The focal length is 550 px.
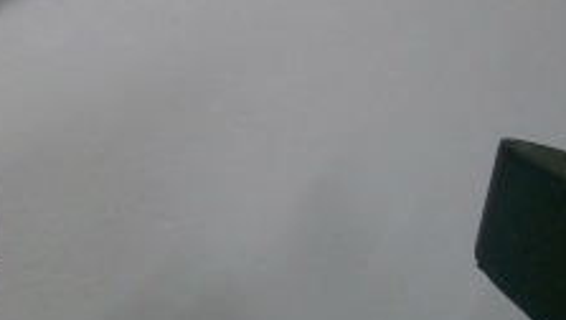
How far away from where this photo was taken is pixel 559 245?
0.087 m

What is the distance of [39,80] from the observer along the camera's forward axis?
0.170 metres

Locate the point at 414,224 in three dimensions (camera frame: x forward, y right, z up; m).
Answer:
(0.159, 0.035, -0.018)

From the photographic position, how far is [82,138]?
0.525 ft

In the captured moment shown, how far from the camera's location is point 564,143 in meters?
0.181

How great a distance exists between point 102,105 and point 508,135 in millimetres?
125

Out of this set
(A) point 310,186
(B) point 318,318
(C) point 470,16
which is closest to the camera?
(B) point 318,318

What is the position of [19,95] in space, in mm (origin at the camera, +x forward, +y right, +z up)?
(166, -84, 21)

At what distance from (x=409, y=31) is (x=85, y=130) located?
4.55 inches

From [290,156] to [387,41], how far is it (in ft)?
0.195

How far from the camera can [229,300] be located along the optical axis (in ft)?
0.457

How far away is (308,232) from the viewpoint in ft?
0.502

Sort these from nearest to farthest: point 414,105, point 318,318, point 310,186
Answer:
1. point 318,318
2. point 310,186
3. point 414,105

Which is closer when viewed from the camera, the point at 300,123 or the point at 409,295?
the point at 409,295

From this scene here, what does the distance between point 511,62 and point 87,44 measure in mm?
142

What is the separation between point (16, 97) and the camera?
165 mm

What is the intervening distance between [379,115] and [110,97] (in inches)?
3.32

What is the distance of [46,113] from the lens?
16.4cm

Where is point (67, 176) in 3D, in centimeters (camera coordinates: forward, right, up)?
(15.2, -6.3, -0.5)

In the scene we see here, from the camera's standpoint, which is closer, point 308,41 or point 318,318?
point 318,318

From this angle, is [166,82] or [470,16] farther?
[470,16]

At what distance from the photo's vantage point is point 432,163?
6.72 inches

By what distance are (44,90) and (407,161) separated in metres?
0.115
